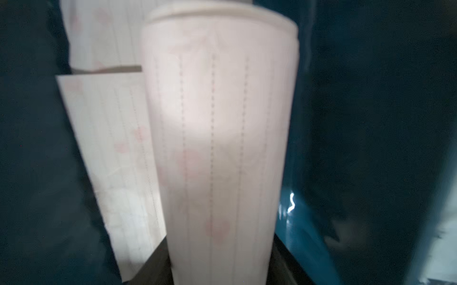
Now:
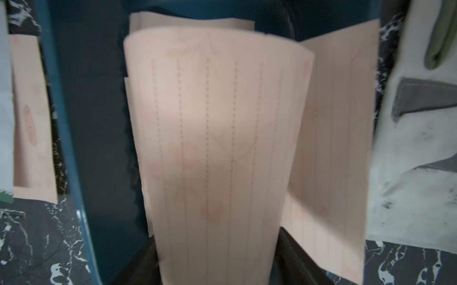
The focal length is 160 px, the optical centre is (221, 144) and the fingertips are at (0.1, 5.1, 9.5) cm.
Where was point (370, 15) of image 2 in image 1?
out of view
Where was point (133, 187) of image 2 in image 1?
[95, 224]
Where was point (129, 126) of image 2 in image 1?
[76, 146]
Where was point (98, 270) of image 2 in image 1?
out of view
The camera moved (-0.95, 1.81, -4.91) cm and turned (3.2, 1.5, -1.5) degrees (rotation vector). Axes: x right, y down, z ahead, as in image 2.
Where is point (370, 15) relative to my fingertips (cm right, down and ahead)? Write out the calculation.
Same point in image 1: out of view, so can't triangulate
Depth ≈ 7.9 cm
Right of the camera ≈ 7.3 cm
Down from the camera ≈ -5.9 cm
From the fingertips = (right, down, depth) − fingertips = (7.3, -5.9, 7.9) − (0.1, 5.1, 9.5) = (7.2, -11.0, -1.6) cm
Would closing now pinch that exact spot? no
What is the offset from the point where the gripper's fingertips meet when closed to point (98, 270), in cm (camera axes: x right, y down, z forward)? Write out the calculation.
Same point in image 1: out of view, so can't triangulate
Depth ≈ 10.7 cm
Right of the camera ≈ -8.3 cm
Down from the camera ≈ 7.9 cm
From the fingertips = (right, down, depth) − fingertips = (-8.3, 7.9, 10.7) − (0.1, 5.1, 9.5) = (-8.4, 2.8, 1.2) cm
Would closing now pinch that exact spot? no
